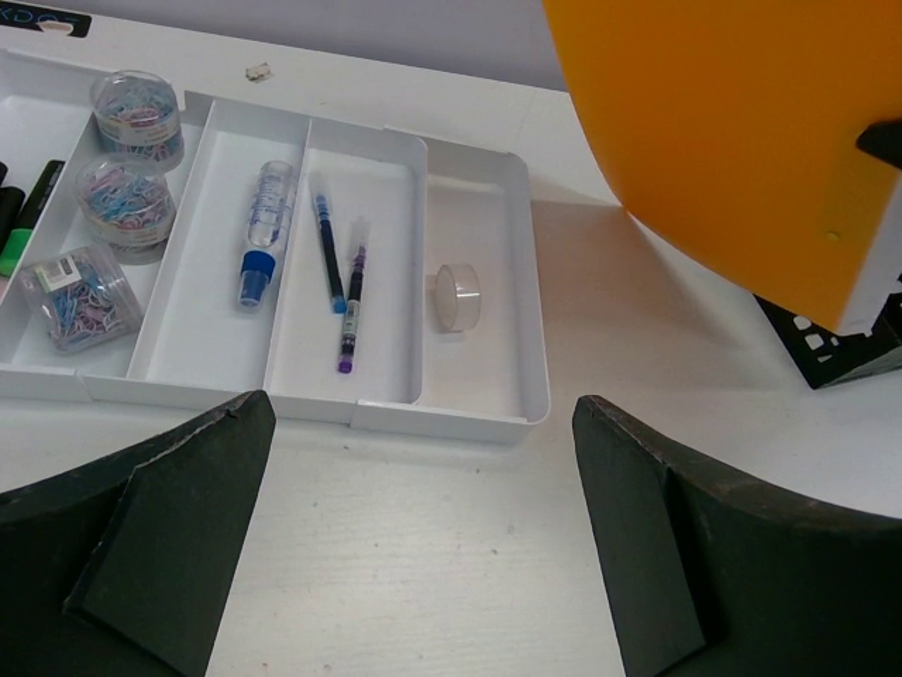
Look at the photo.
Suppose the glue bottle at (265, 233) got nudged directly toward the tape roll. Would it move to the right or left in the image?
Right
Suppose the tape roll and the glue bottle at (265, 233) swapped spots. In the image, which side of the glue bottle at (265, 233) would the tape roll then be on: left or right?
Left
